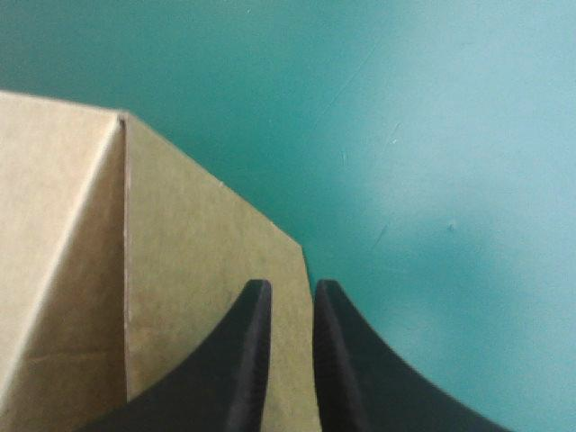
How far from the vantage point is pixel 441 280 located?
0.25 meters

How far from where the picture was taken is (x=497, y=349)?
0.786ft

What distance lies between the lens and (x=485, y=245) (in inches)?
9.68

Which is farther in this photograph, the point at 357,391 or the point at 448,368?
the point at 448,368

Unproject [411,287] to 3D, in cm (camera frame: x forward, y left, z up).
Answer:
(25.7, -7.2, -5.3)

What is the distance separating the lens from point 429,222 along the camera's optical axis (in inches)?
10.10

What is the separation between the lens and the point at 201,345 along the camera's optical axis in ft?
0.28

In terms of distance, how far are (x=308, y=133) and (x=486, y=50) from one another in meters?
0.11

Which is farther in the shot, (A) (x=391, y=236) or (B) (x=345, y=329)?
(A) (x=391, y=236)

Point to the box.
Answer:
(181, 270)

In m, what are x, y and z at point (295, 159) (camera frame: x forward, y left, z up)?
(0.287, -0.006, 0.023)

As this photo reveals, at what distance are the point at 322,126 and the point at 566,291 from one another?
162mm

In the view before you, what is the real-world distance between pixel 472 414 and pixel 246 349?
0.04m

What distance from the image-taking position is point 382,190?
0.27 meters

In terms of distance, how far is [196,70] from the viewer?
1.034 feet

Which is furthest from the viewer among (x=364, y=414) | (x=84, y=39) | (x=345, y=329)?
(x=84, y=39)

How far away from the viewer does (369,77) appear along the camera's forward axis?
27.6cm

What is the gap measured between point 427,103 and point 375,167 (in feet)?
0.15
